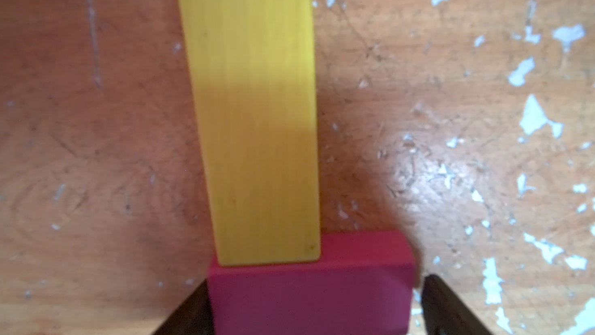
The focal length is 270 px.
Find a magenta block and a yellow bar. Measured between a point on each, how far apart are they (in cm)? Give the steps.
Magenta block: at (310, 290), depth ≈ 8.0 cm
Yellow bar: at (253, 79), depth ≈ 6.4 cm
Offset in the image plane ≈ 5.7 cm
Depth offset = 8.0 − 6.4 = 1.6 cm
Total distance = √(offset in the image plane² + depth offset²) = √(5.7² + 1.6²) = 5.9 cm
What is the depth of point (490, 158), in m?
0.09
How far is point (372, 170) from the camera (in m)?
0.09
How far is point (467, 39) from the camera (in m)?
0.08
